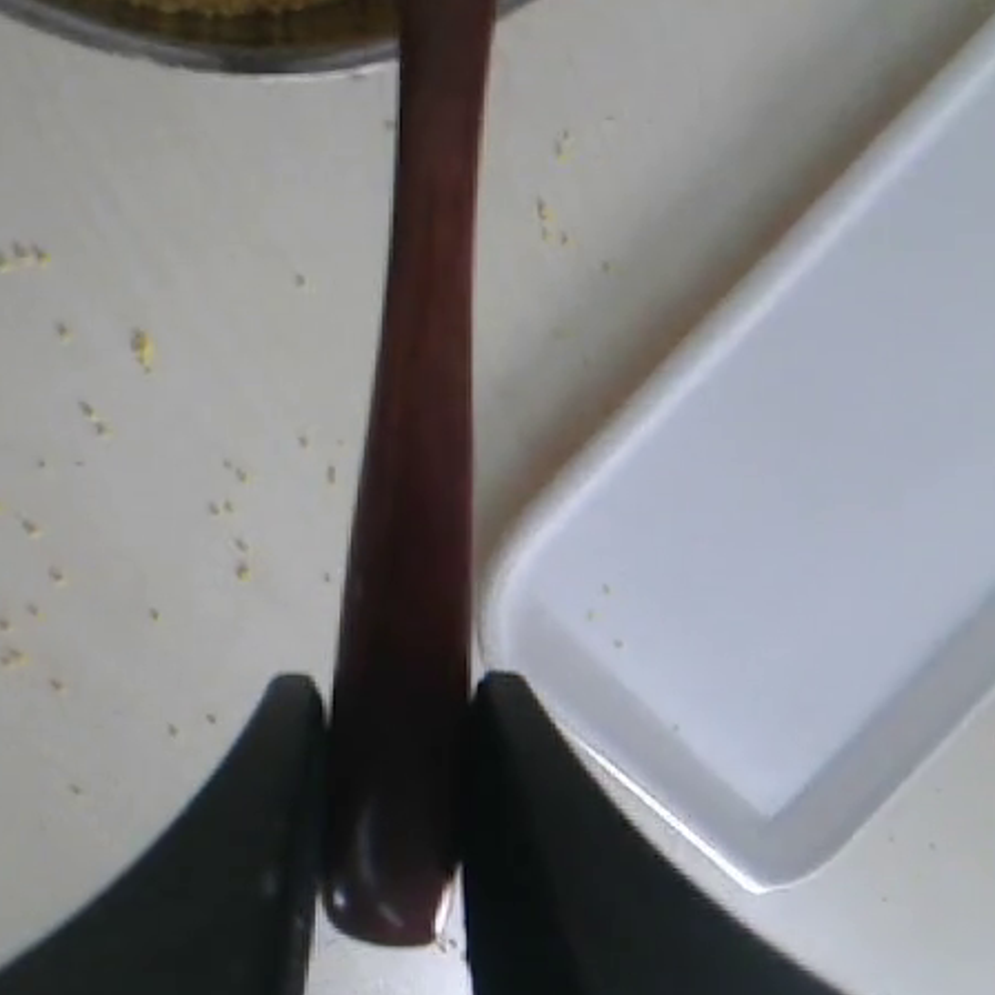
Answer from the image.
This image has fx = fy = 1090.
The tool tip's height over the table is 102 mm.
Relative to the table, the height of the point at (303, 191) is 0 mm.
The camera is 187 mm above the table.
